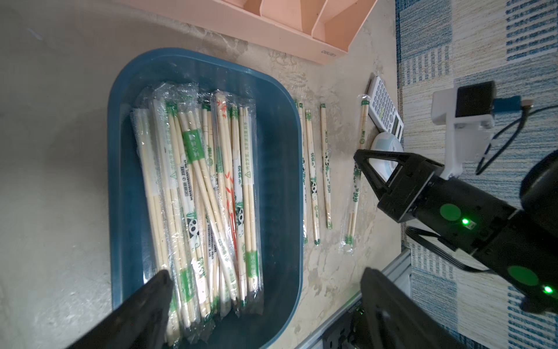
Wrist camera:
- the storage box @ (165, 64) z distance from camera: 14 cm
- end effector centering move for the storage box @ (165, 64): 8 cm to the left, 9 cm up
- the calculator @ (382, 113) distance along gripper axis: 37 cm
